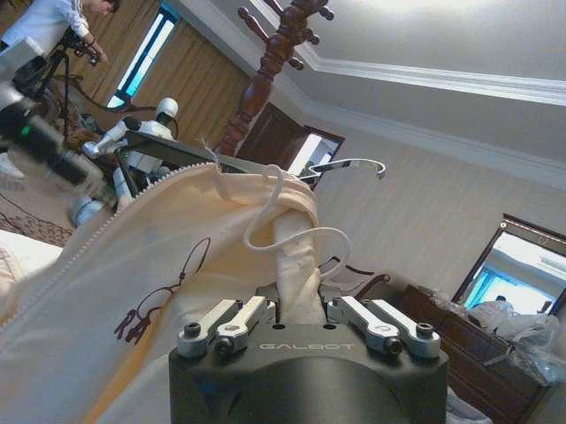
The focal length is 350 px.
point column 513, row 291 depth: 2.94 m
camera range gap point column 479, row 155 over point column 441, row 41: 0.94 m
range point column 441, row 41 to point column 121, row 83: 3.87 m
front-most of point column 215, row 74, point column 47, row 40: point column 47, row 40
